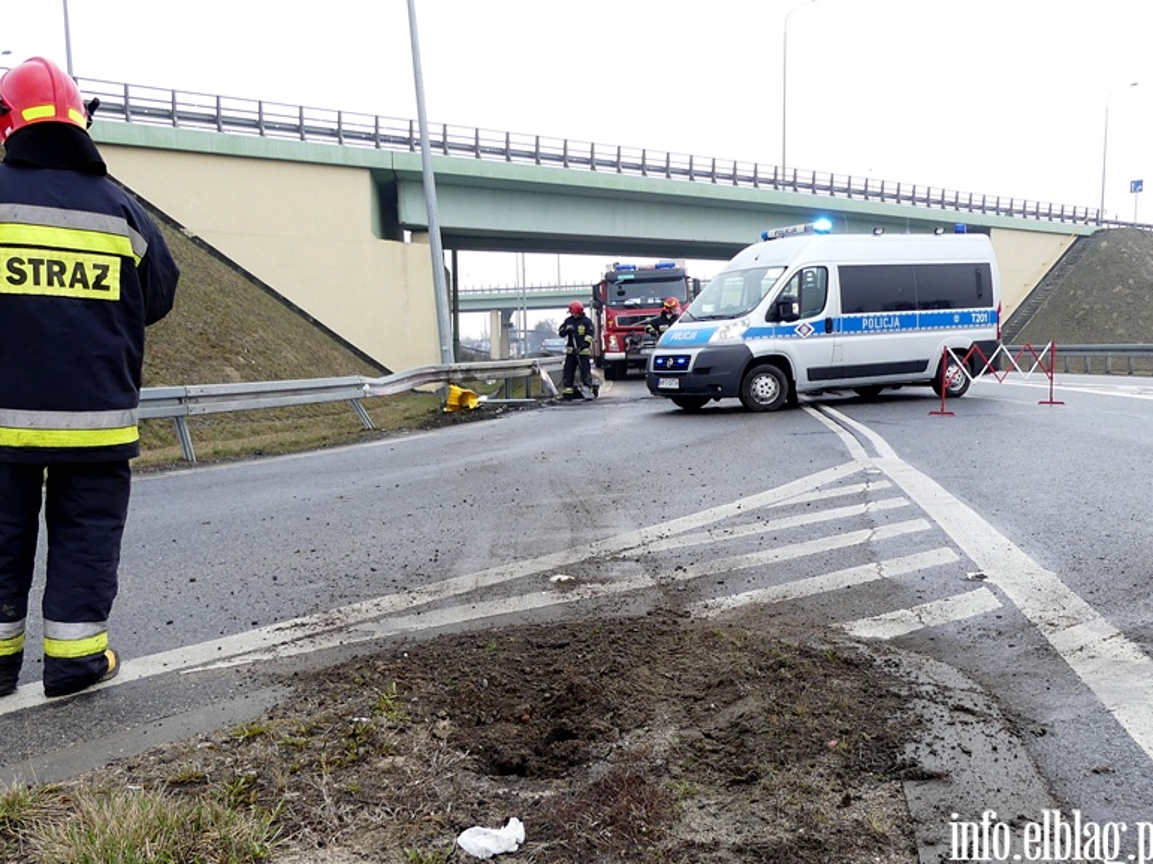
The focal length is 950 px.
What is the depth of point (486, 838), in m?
2.31
